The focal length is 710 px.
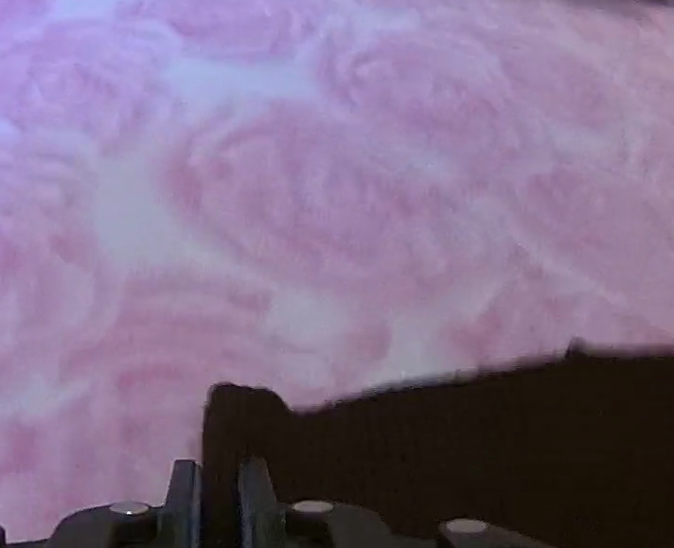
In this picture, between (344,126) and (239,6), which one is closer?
(344,126)

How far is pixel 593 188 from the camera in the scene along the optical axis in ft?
1.017

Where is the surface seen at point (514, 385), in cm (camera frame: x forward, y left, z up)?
(20.7, -5.4, -3.3)

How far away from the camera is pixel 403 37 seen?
1.344 ft

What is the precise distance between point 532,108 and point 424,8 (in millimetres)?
137

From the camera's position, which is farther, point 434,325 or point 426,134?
point 426,134

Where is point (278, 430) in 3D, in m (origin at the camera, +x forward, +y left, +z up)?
(0.179, 0.015, -0.040)

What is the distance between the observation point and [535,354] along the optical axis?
0.740ft

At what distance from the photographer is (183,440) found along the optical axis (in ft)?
0.576

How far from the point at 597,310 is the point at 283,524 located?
0.178 m

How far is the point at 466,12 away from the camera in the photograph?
0.468 metres

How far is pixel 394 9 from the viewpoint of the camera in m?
0.446

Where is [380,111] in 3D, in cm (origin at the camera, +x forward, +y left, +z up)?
(33.0, -2.1, 7.6)

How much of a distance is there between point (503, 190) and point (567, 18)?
29.6 cm

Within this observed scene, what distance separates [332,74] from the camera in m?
0.352

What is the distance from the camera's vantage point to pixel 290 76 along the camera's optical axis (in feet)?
1.127

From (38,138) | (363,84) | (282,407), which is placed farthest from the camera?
(363,84)

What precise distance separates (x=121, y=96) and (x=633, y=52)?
14.93 inches

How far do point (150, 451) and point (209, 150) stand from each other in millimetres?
147

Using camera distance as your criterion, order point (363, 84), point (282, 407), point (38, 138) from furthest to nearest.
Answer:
point (363, 84), point (38, 138), point (282, 407)

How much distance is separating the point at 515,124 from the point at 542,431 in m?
0.193

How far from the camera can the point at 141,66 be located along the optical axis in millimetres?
330

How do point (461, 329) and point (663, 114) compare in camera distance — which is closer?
point (461, 329)
